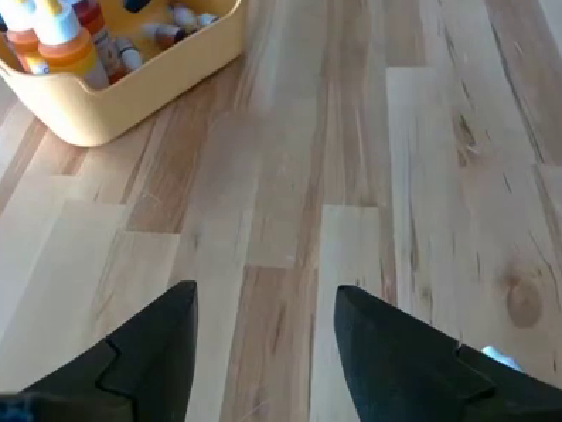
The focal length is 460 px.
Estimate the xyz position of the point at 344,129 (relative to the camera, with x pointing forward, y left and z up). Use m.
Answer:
(0.345, -0.046, 0.059)

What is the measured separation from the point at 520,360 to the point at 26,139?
1.207 feet

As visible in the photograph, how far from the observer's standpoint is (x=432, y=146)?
332 mm

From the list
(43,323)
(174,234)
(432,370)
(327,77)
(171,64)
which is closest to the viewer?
(432,370)

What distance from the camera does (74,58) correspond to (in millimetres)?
288

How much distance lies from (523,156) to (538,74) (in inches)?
3.62

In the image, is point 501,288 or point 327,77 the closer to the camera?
point 501,288

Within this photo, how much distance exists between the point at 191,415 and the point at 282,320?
0.069m

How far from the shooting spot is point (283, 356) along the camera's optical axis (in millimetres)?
241

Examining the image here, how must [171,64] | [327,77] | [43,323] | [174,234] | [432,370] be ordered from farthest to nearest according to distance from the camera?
1. [327,77]
2. [171,64]
3. [174,234]
4. [43,323]
5. [432,370]

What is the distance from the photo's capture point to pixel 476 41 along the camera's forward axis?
403 mm

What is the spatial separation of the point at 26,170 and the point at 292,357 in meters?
0.243

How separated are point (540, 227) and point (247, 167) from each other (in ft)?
0.611

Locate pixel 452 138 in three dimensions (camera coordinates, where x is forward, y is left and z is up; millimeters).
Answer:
(336, -119, 51)

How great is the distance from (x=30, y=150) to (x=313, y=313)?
254 mm

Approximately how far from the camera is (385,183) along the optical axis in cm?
31.2

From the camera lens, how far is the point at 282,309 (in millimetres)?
258

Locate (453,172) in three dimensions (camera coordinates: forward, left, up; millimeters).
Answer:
(317, -113, 25)

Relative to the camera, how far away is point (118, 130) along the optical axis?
337mm

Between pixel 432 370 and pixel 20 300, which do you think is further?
pixel 20 300

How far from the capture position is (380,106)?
359 millimetres

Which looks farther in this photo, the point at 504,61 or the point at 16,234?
the point at 504,61

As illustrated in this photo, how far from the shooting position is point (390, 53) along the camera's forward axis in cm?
39.9
